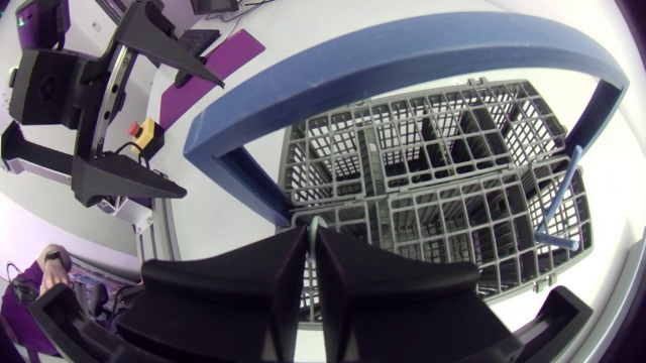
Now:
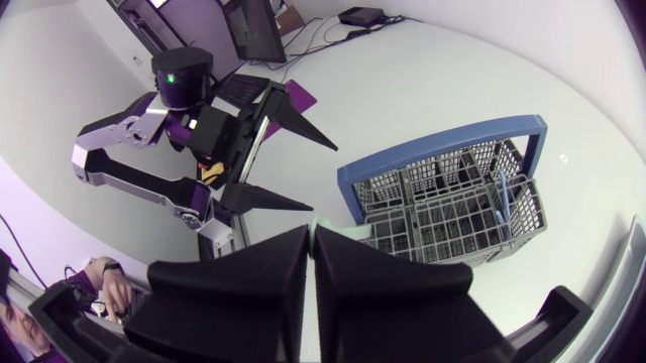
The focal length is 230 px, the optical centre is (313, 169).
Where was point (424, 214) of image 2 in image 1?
[404, 217]
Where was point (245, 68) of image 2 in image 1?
[200, 23]
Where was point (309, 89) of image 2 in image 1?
[259, 36]
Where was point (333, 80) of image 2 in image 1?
[288, 25]
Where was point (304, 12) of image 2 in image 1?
out of view
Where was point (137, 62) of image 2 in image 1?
[97, 28]
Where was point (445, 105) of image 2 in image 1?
hidden
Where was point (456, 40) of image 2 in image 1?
out of view
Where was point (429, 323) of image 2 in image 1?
on the gripper
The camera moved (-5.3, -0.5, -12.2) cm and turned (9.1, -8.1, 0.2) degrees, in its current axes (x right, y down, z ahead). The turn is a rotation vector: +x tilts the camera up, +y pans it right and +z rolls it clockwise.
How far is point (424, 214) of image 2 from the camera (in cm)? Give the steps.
In image 1: (404, 217)
Lens distortion: too large to triangulate
Depth: about 22.6 cm
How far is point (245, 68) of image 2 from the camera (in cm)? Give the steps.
In image 1: (200, 23)
Lens distortion: too large to triangulate
Depth: about 125.2 cm
